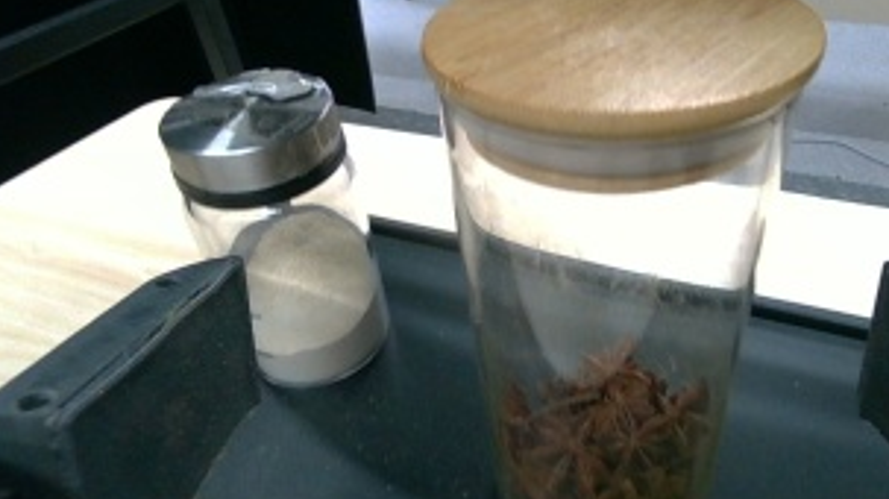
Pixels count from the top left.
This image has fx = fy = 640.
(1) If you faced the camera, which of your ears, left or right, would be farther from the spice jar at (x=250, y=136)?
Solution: Left
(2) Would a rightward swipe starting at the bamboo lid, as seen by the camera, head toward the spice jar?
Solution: No
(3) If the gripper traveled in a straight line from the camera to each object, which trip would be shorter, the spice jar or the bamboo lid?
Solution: The bamboo lid
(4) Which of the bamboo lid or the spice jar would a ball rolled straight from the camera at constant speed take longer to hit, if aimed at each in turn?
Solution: The spice jar
